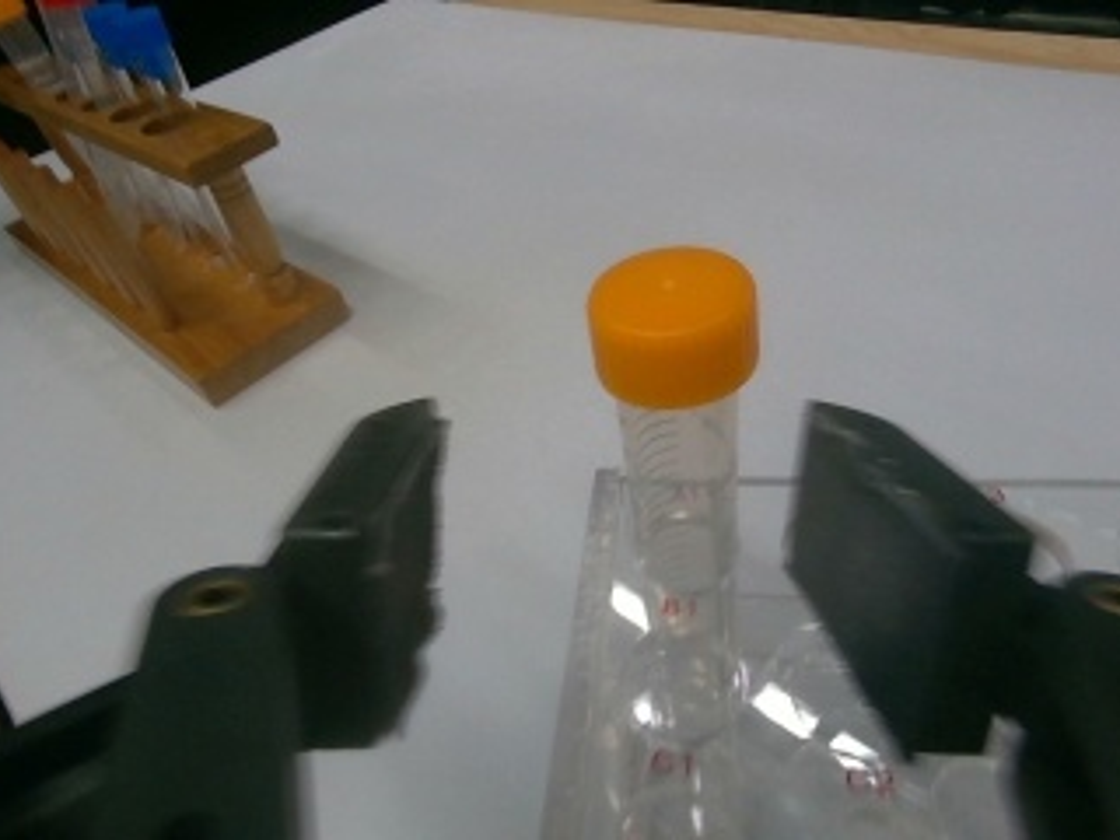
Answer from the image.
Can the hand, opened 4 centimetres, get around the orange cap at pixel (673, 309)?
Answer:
yes
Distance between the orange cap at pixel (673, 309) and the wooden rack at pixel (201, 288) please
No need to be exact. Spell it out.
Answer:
thirty centimetres
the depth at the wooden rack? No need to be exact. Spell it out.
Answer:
thirty-four centimetres
